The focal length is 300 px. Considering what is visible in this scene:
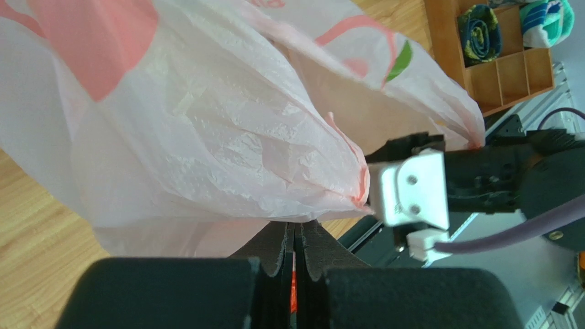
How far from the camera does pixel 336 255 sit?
8.1 cm

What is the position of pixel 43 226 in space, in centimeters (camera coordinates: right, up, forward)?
(-26.8, -6.3, 31.0)

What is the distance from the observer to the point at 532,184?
16.3cm

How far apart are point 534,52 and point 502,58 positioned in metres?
0.10

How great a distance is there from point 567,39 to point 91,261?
3.227 ft

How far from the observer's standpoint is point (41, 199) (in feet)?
1.01

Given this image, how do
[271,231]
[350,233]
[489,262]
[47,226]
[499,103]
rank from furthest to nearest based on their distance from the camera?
[489,262]
[499,103]
[350,233]
[47,226]
[271,231]

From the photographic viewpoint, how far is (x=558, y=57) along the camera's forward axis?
0.69 meters

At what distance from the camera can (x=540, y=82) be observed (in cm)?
59.2

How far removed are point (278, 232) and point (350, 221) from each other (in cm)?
38.8

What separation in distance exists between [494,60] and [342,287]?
24.77 inches

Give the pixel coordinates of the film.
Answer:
(205, 137)

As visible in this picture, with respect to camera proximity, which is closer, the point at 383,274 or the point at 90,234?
the point at 383,274

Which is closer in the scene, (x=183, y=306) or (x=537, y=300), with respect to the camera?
(x=183, y=306)

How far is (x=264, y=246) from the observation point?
0.09 m

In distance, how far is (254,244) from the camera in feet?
0.29

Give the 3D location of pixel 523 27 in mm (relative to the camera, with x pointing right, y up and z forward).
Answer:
(411, 254, 532)

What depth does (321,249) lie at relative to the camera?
0.277 feet
